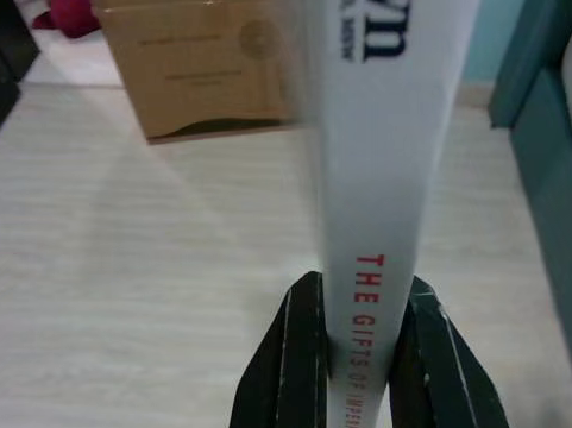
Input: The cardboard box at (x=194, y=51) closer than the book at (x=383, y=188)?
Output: No.
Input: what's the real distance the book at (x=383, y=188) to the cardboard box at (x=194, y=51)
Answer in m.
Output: 0.984 metres or so.
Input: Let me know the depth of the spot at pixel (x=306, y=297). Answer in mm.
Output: 85 millimetres.
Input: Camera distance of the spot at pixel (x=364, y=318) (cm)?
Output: 7.3 centimetres.
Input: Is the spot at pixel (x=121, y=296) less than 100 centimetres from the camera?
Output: Yes.
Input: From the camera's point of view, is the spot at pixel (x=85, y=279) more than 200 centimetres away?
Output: No.
